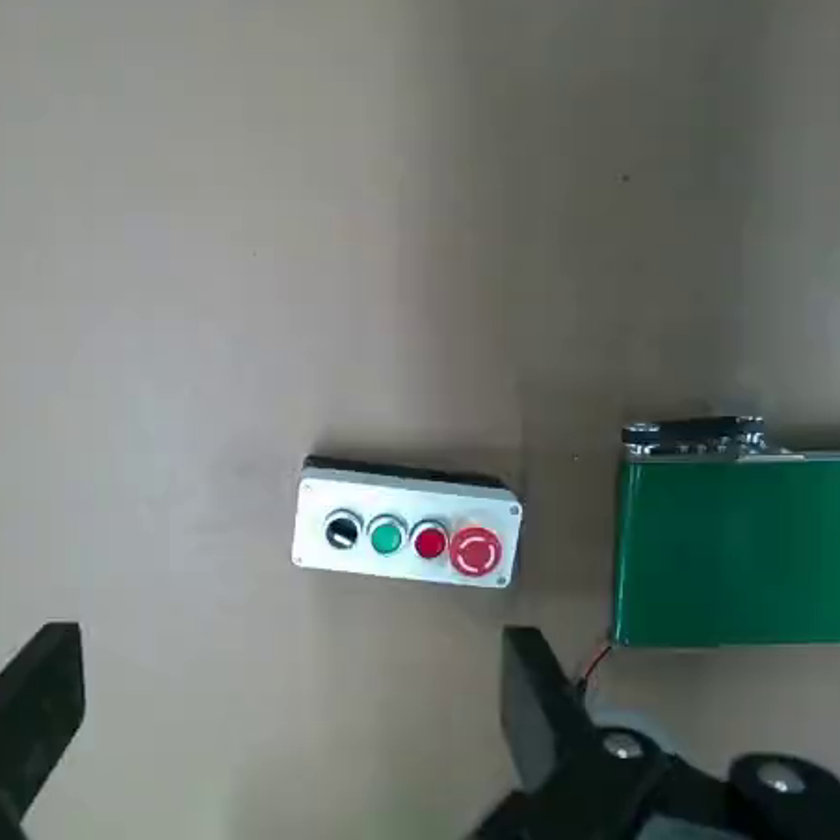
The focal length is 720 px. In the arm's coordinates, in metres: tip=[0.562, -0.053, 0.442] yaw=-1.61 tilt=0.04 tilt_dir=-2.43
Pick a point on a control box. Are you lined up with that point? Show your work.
Control box: pixel (407, 523)
Spot straight below the gripper: (319, 382)
Gap right in the image ≈ 0.066 m
Gap up in the image ≈ -0.099 m
Image right, in the arm's axes = (cos(yaw), sin(yaw)) = (cos(-1.61), sin(-1.61)) = (-0.039, -0.999)
Image up, in the arm's axes = (-sin(yaw), cos(yaw)) = (0.999, -0.039)
Move = gap right × image right + gap up × image up = 0.066 × (-0.039, -0.999) + (-0.099) × (0.999, -0.039) = (-0.101, -0.062) m
Target = tip + move = (0.562, -0.053) + (-0.101, -0.062) = (0.461, -0.115) m
Length of the move = √((-0.101)² + (-0.062)²) = 0.119 m
Lined up (within 0.02 m)? 0.119 ≥ 0.02, so no
